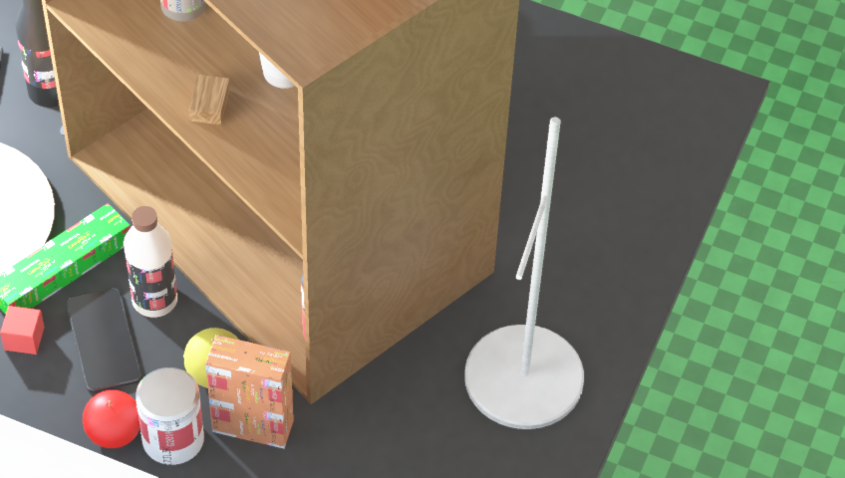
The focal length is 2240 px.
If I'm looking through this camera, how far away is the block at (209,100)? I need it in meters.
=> Around 2.58 m.
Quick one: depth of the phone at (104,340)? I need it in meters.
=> About 2.77 m.
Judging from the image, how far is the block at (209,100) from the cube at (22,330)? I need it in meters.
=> About 0.40 m apart.
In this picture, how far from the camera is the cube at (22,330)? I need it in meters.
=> Maybe 2.74 m.
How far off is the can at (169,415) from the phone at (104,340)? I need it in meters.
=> roughly 0.22 m
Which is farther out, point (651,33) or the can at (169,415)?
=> Point (651,33) lies farther out.
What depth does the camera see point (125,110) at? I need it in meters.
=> About 2.95 m from the camera.
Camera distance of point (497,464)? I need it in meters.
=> It's about 2.69 m away.
